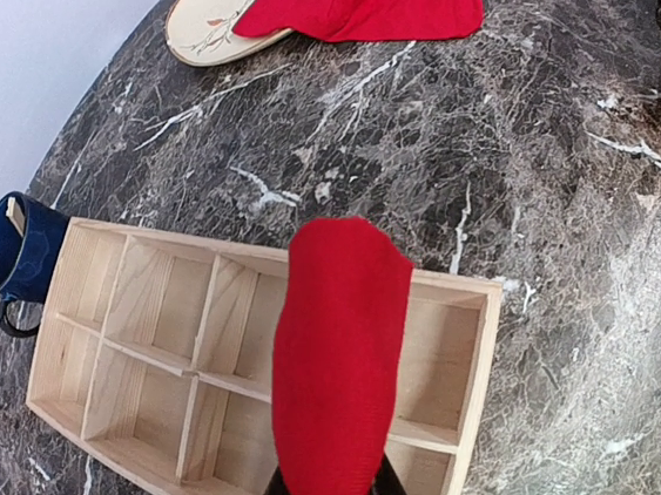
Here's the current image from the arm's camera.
Calculate the distance from pixel x=11, y=102 to pixel x=377, y=353. Report lengths in centimeters. Return JSON.
=> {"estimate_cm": 52.7}
Which has more distance from the camera: pixel x=60, y=52 or pixel x=297, y=42? Return JSON.
=> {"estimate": "pixel x=60, y=52"}
Guess how far pixel x=377, y=353 is from the lens. Report lengths in centimeters. Return JSON.
=> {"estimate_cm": 7.9}
Less than 20 centimetres from the camera: is that where pixel x=11, y=102 is? Return JSON.
=> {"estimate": false}
